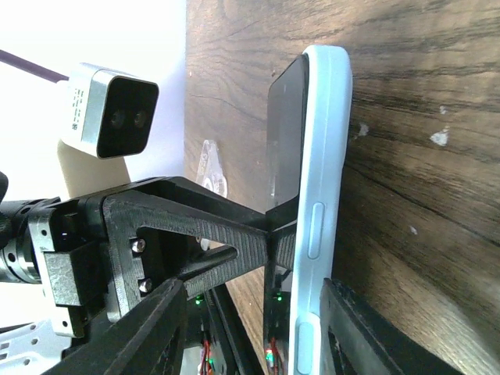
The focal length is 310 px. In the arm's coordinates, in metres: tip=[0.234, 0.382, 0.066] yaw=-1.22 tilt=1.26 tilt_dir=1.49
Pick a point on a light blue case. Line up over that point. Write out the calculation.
Light blue case: pixel (330, 74)
Where the gripper would land: (302, 291)
Error right in the image: about 0.013 m
Error up in the image: about 0.068 m
Image right, in the arm's axes = (cos(yaw), sin(yaw)) = (cos(-1.22), sin(-1.22)) = (0.344, -0.939)
Image up, in the arm's axes = (-sin(yaw), cos(yaw)) = (0.939, 0.344)
Move = error right * image right + error up * image up = 0.013 * (0.344, -0.939) + 0.068 * (0.939, 0.344) = (0.068, 0.011) m
New position = tip + move = (0.234, 0.382) + (0.068, 0.011) = (0.302, 0.393) m
Length of the move = sqrt(0.068^2 + 0.011^2) = 0.069 m
Lined up before moving (within 0.02 m)? 0.069 >= 0.02, so no
